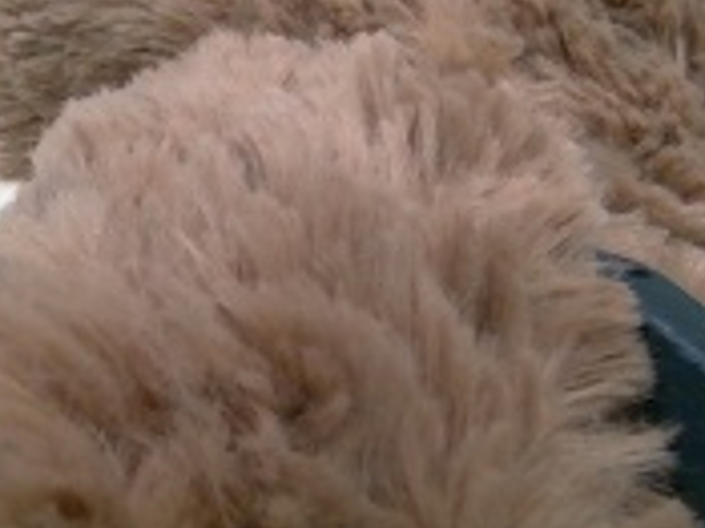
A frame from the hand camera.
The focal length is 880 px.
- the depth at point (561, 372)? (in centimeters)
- I'd estimate 8cm.
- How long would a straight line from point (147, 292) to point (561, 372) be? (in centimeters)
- Just about 4cm.
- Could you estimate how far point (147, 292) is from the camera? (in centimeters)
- Around 7cm.
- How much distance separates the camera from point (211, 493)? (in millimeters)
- 62mm from the camera.
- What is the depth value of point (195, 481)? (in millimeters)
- Roughly 63mm.
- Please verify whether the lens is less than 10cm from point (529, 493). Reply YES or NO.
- YES
